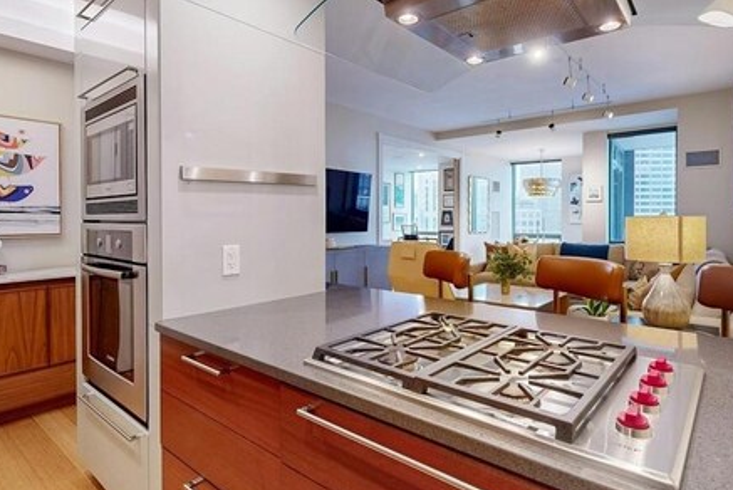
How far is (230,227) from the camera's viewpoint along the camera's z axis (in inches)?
71.3

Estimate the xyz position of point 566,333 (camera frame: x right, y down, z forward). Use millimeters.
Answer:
(606, 263, 1303)

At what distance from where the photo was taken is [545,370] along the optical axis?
983 millimetres

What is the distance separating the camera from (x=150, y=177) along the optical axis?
1665 millimetres

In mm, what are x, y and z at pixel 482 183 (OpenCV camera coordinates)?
(2408, -1270, 8909)

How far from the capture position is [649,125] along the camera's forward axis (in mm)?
5933

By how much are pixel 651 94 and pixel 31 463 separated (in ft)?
20.7

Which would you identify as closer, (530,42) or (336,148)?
(530,42)

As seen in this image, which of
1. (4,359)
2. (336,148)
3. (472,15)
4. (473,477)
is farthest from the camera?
(336,148)

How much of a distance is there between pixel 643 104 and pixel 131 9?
18.5 ft

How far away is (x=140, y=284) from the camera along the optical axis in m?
1.74

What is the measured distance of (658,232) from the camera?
64.9 inches

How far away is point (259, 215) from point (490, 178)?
8030 millimetres

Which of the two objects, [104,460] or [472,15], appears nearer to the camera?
[472,15]

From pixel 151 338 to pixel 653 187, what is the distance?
23.0 ft

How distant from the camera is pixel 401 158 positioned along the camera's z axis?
8.56 m

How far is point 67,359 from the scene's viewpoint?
330 centimetres

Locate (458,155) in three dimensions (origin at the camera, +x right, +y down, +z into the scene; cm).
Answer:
(173, -166, 801)

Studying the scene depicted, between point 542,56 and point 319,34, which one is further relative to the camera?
point 542,56

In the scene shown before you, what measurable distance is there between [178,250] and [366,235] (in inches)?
170

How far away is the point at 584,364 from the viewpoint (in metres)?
1.00

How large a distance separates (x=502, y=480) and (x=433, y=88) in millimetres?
2985

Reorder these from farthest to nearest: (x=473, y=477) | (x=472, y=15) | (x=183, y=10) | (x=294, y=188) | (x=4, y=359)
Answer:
(x=4, y=359) → (x=294, y=188) → (x=183, y=10) → (x=472, y=15) → (x=473, y=477)
